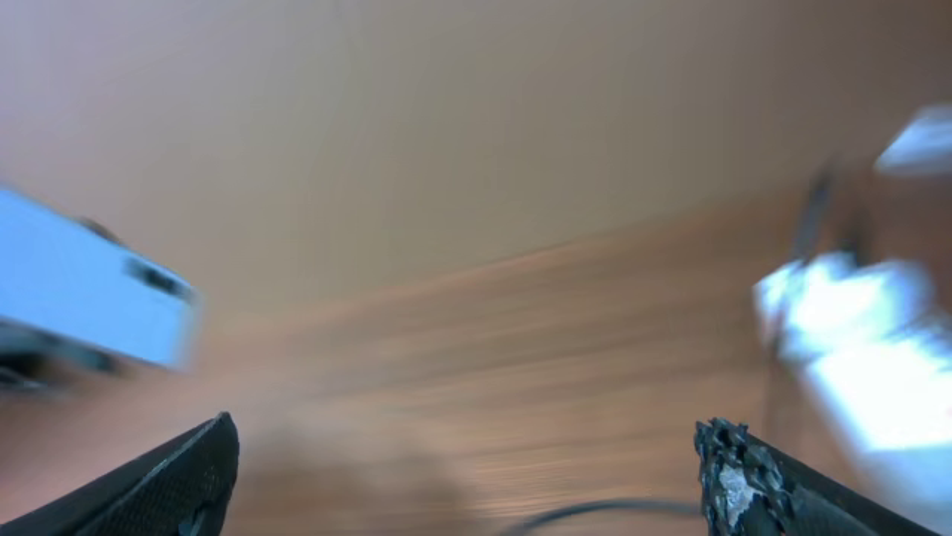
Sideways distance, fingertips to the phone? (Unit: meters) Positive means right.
-0.235
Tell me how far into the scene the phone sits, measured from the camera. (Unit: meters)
0.290
